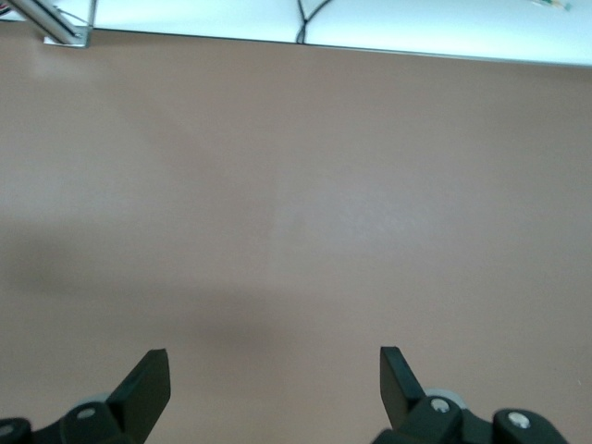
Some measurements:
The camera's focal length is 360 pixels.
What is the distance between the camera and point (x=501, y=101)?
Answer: Roughly 666 millimetres from the viewpoint.
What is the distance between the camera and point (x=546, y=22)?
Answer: Roughly 664 millimetres from the viewpoint.
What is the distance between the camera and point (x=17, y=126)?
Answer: Roughly 706 millimetres from the viewpoint.
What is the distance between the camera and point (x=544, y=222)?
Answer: Roughly 650 millimetres from the viewpoint.
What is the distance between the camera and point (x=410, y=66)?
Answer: Roughly 678 millimetres from the viewpoint.
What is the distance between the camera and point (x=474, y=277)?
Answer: Roughly 651 millimetres from the viewpoint.
